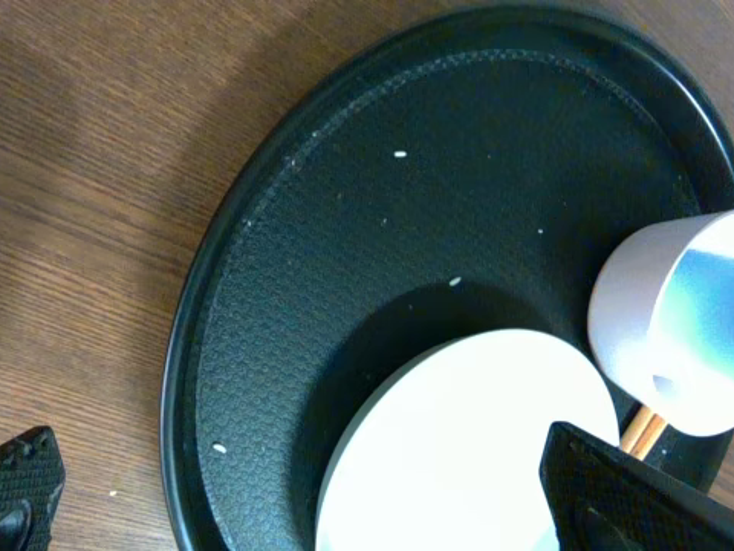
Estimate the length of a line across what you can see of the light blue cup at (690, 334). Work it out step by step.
Physical size ≈ 11.7 cm
Edges: (690, 218), (690, 435)
Size in the image = 435 − 218 = 217 px
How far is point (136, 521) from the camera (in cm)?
21.5
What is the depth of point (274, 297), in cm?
22.0
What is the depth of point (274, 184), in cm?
21.1
